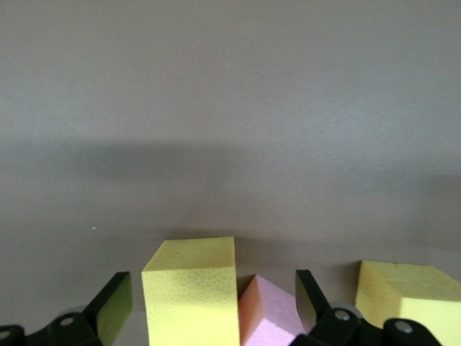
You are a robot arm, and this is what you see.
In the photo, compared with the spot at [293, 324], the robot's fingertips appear higher.
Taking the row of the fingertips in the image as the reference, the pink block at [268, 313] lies below it.
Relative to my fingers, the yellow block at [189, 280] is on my left.
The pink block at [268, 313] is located 2 inches from the end effector's fingertips.
